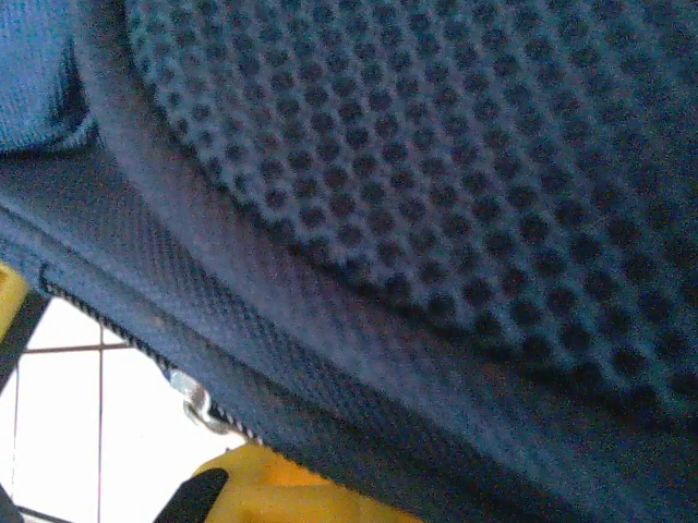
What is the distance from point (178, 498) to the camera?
0.188ft

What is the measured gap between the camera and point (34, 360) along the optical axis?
286 mm

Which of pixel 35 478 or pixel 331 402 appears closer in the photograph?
pixel 331 402

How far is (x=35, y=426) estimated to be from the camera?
278mm

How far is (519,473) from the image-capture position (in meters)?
0.051

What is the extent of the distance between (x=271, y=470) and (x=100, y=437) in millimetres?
224

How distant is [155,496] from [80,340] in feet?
0.353

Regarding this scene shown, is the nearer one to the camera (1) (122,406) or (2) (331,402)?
(2) (331,402)

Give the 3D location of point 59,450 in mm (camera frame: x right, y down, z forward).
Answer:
(-177, 113, 262)

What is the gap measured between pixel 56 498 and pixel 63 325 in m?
0.104

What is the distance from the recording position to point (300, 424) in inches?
2.23

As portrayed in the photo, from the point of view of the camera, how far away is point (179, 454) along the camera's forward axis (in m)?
0.208

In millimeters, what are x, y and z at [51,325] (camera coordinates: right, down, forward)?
(-194, 39, 279)

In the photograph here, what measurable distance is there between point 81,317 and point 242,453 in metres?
0.244

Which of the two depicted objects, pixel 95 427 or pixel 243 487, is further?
pixel 95 427

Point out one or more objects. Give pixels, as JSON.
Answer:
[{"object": "backpack", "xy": [436, 218]}]

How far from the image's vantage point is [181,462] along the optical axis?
0.207 meters

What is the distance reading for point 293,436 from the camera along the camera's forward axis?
5.6 cm
